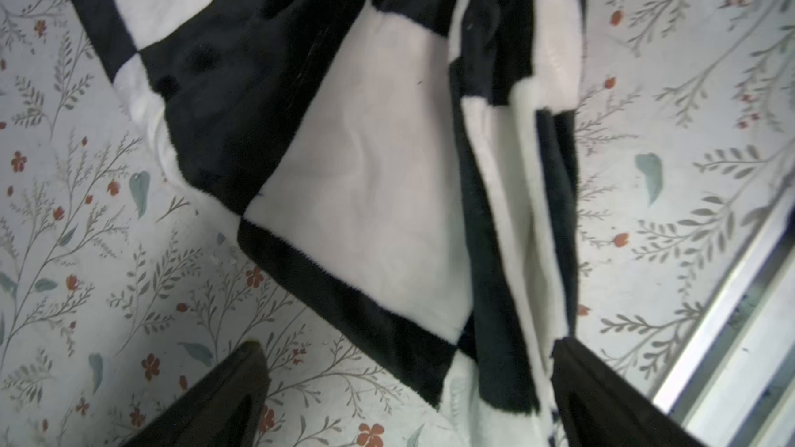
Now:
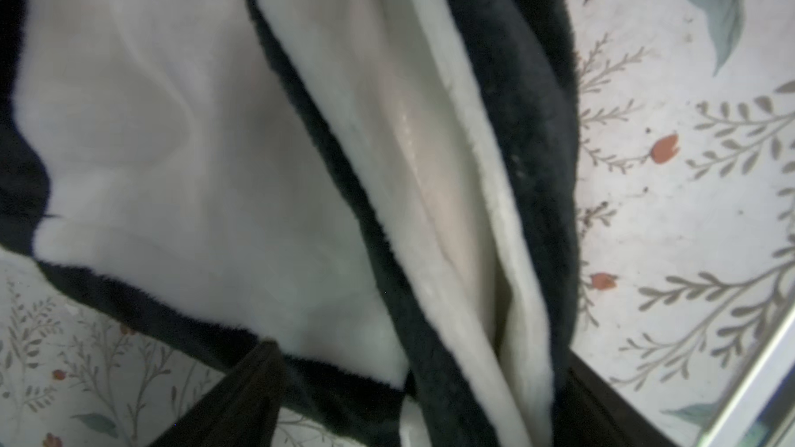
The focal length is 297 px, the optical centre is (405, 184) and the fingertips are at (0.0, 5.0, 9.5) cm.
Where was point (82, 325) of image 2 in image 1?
[218, 273]
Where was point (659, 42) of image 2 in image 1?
[622, 184]
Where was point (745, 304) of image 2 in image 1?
[659, 340]
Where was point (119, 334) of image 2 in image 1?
[245, 285]
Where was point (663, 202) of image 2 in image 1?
[618, 269]
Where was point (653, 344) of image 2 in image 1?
[607, 357]
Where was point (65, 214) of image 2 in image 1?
[267, 195]
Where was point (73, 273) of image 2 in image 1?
[257, 232]
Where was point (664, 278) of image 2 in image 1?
[616, 314]
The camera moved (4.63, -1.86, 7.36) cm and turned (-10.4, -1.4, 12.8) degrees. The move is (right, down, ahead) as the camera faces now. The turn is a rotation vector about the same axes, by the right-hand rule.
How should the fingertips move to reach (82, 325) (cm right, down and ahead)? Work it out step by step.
In image 1: (218, 273)
Lens distortion: small
Corrected for the turn = (218, 273) rotated by (10.4, 1.4, -12.8) degrees = (253, 252)
Disparity in x = 253 − 82 = 171 px
Pixels from centre = 253 − 405 = -152 px
Depth = (focal length × move right − pixels from centre × move ahead) ÷ disparity = (297 × 4.63 − (-152) × 7.36) ÷ 171 = (1375.11 − (-1118.72)) ÷ 171 = 2493.83 ÷ 171 = 14.6 cm
Right of the camera ≈ -15.9 cm
Down from the camera ≈ 6.5 cm
Offset = (right, down, depth) − fingertips = (-15.9, 6.5, 14.6) − (0.0, 5.0, 9.5) = (-15.9, 1.5, 5.1) cm
Would closing now pinch that exact spot? no
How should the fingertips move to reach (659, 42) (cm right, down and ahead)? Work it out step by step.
In image 1: (622, 184)
Lens distortion: small, but non-square pixels can throw off triangulation
Depth ≈ 8.6 cm
Right of the camera ≈ 7.4 cm
Down from the camera ≈ -3.9 cm
Offset = (right, down, depth) − fingertips = (7.4, -3.9, 8.6) − (0.0, 5.0, 9.5) = (7.4, -8.9, -0.9) cm
Would closing now pinch that exact spot? no
